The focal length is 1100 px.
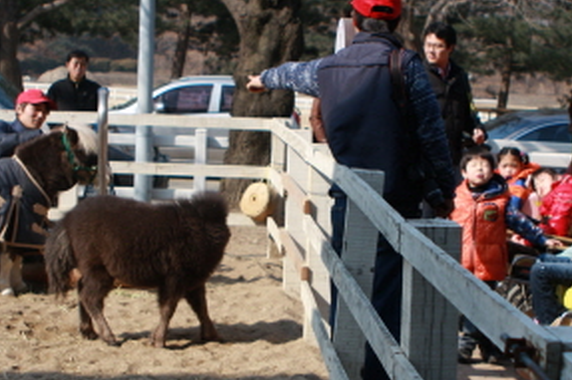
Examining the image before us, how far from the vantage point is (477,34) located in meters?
25.7

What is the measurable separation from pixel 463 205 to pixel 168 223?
1.68 m

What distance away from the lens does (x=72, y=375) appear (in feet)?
18.9

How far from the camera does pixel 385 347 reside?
3.28 metres

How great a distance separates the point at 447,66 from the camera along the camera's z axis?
6711 millimetres

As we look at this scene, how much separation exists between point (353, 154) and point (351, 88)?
0.92 ft

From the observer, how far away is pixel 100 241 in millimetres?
6289

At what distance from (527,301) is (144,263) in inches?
89.5

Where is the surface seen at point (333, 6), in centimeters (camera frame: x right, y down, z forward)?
(113, -432, 2585)

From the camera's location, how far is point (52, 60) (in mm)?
53923

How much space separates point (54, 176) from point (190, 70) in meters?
49.2

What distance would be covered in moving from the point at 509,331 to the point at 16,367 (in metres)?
4.15

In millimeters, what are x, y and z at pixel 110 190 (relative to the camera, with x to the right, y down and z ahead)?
(-1530, 0, 9691)

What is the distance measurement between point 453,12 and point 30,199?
18.3 m

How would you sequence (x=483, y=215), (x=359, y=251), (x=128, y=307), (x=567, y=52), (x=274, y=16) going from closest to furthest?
(x=359, y=251), (x=483, y=215), (x=128, y=307), (x=274, y=16), (x=567, y=52)

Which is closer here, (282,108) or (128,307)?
(128,307)

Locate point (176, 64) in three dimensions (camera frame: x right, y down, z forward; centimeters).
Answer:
(-301, -346, 3044)

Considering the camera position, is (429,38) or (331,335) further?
(429,38)

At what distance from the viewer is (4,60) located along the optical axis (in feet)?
77.3

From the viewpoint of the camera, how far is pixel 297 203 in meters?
7.30

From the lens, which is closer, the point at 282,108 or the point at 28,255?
the point at 28,255

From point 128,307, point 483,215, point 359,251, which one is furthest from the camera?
point 128,307

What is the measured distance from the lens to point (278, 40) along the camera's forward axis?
1213cm
